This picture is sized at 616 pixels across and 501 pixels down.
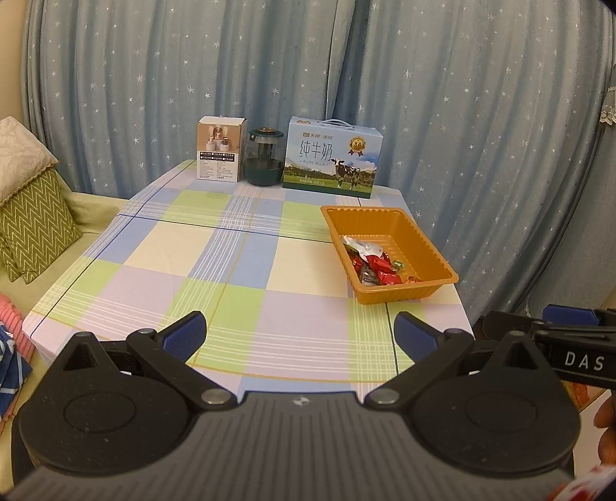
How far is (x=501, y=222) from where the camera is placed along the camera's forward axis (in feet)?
3.567

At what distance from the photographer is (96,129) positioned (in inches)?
39.00

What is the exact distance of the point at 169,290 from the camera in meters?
0.469

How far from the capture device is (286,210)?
0.760 metres

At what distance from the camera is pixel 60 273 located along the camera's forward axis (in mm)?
842

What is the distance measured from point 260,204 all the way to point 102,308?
1.579 ft

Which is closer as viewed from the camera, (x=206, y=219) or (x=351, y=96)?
(x=206, y=219)

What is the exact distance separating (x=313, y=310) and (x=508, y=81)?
1.145 m

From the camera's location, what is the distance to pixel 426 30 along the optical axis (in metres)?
0.721

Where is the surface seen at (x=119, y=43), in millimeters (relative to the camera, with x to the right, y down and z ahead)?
(-747, -830, 789)

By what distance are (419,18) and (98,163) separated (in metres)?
1.478

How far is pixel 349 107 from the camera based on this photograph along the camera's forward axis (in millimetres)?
953

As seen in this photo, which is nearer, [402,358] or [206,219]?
[402,358]

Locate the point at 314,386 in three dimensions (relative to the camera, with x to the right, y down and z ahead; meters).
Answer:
(0.019, 0.194, 0.359)

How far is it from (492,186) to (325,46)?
3.004ft

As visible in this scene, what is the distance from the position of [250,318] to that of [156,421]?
1.356 ft

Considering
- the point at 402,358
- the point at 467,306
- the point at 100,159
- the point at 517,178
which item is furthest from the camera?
the point at 467,306

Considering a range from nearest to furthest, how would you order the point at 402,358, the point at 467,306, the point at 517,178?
the point at 402,358 → the point at 517,178 → the point at 467,306

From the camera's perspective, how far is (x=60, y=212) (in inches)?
36.43

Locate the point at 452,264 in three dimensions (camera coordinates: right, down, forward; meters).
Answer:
(0.783, 0.101, 1.337)

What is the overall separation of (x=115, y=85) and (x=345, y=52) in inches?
37.40

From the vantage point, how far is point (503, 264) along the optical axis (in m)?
1.137
